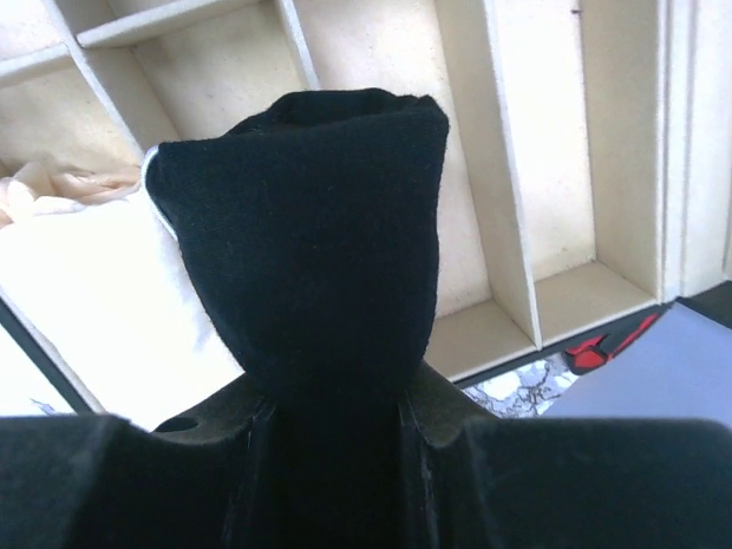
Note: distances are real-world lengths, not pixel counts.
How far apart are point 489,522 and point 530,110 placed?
0.20 m

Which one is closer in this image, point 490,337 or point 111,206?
point 111,206

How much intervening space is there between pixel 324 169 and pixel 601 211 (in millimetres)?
192

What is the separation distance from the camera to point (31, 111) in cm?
16.5

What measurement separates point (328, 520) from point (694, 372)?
0.26 meters

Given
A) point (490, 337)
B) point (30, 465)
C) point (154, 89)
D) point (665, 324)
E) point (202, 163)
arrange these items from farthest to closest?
point (665, 324)
point (490, 337)
point (154, 89)
point (202, 163)
point (30, 465)

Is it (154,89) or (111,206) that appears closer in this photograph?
(111,206)

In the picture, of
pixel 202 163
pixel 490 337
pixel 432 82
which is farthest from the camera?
pixel 490 337

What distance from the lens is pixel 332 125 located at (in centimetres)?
7.6

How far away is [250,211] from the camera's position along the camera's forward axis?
76 mm

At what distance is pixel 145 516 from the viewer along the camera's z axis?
30 mm

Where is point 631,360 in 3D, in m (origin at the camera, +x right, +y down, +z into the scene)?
(0.151, 0.049, 0.262)

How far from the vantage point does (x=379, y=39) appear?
177 millimetres

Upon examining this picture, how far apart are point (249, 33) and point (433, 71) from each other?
7.2cm

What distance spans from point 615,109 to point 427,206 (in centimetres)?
15.4

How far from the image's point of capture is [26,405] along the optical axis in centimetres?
21.9

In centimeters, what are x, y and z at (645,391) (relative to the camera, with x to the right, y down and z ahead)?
(16.7, 7.0, 27.3)

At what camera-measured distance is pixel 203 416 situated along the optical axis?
7.6 cm

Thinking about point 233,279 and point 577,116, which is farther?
point 577,116

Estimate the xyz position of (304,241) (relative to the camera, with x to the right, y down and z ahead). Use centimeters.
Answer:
(-1.0, -0.6, 7.8)

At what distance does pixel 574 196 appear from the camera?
0.732 ft

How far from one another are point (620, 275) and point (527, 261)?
6.9 centimetres

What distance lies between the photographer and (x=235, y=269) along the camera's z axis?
0.08 metres
